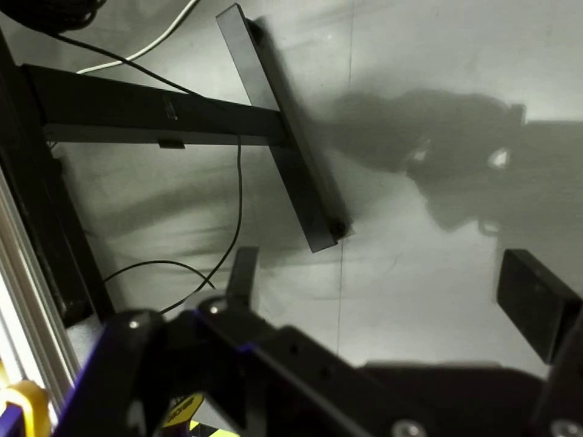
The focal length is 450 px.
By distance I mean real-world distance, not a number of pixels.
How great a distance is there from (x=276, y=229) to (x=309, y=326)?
26.8 centimetres

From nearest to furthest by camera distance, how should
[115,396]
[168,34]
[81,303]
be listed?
[115,396], [81,303], [168,34]

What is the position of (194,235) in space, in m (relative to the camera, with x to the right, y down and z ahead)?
(-0.279, 0.048, 1.283)

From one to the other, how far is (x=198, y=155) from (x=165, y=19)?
0.371 meters

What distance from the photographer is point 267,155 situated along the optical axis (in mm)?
1144

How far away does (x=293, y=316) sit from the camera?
1.176 metres

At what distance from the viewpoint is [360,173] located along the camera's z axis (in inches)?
41.25

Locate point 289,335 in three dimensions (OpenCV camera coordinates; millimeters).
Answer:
(0, 25, 96)

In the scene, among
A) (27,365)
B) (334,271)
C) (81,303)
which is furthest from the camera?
(334,271)

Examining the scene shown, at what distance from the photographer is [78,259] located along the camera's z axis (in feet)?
0.926

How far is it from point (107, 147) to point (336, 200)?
2.451 ft

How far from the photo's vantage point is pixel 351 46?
1.014 meters

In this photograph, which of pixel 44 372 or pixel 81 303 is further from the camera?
pixel 81 303

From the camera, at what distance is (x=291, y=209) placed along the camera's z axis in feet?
3.727

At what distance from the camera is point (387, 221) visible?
1.038 m

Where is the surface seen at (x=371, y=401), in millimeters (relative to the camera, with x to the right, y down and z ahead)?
(13, 31, 74)

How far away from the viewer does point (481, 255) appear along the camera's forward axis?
0.967m

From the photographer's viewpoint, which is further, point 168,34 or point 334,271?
point 168,34

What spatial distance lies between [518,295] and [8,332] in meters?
0.257

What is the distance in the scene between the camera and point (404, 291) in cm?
104.8

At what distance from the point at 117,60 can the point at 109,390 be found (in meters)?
1.370

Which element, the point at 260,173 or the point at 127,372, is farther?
the point at 260,173

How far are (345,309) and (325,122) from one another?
0.465 meters
